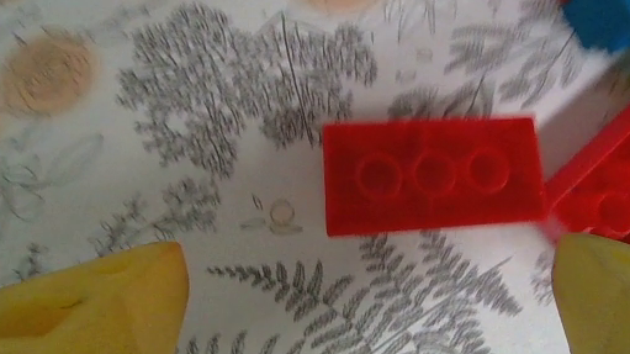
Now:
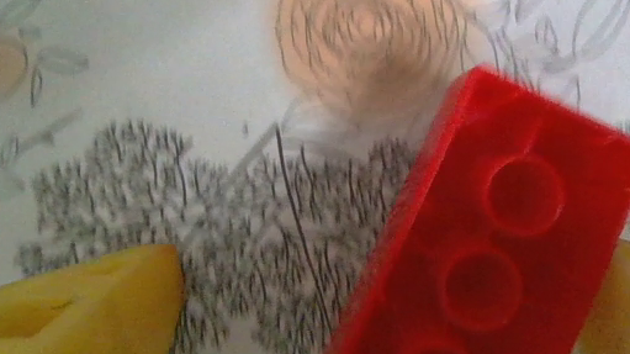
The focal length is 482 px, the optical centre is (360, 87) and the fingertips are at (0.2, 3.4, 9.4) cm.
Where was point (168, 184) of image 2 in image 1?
[215, 40]
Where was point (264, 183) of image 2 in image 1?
[273, 43]
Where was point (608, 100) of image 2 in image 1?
[472, 13]
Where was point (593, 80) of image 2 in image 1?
[464, 2]
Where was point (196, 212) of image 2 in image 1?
[231, 57]
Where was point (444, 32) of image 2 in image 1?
out of view
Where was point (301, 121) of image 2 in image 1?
[295, 11]
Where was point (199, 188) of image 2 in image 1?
[233, 43]
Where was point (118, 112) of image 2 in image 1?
out of view
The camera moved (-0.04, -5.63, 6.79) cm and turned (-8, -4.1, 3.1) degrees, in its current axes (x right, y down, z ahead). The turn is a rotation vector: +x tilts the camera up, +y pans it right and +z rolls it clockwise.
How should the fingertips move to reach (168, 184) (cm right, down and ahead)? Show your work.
In image 1: (215, 40)
Lens distortion: small
Without the rotation = (215, 40) rotated by (8, 4.1, -3.1) degrees = (245, -21)
Shift in y = -21 - 184 = -205 px
Pixels from centre = -21 - 87 = -108 px
Depth = (focal length * move down - pixels from centre * move ahead) / shift = (482 * (-5.63) - (-108) * 6.79) / (-205) = (-2713.66 - (-733.32)) / (-205) = -1980.34 / (-205) = 9.7 cm
Right of the camera = (x - centre x) * depth / focal length = (168 - 360) * 9.7 / 482 = -3.9 cm
Down from the camera = (y - centre y) * depth / focal length = (184 - 87) * 9.7 / 482 = 2.0 cm
Offset = (right, down, depth) - fingertips = (-3.9, 2.0, 9.7) - (0.2, 3.4, 9.4) = (-4.1, -1.4, 0.3) cm
Between the fingers? maybe
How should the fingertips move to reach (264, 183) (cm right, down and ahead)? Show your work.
In image 1: (273, 43)
Lens distortion: small
Without the rotation = (273, 43) rotated by (8, 4.1, -3.1) degrees = (303, -21)
Shift in y = -21 - 183 = -204 px
Pixels from centre = -21 - 87 = -108 px
Depth = (focal length * move down - pixels from centre * move ahead) / shift = (482 * (-5.63) - (-108) * 6.79) / (-204) = (-2713.66 - (-733.32)) / (-204) = -1980.34 / (-204) = 9.7 cm
Right of the camera = (x - centre x) * depth / focal length = (264 - 360) * 9.7 / 482 = -1.9 cm
Down from the camera = (y - centre y) * depth / focal length = (183 - 87) * 9.7 / 482 = 1.9 cm
Offset = (right, down, depth) - fingertips = (-1.9, 1.9, 9.7) - (0.2, 3.4, 9.4) = (-2.1, -1.5, 0.3) cm
Between the fingers? maybe
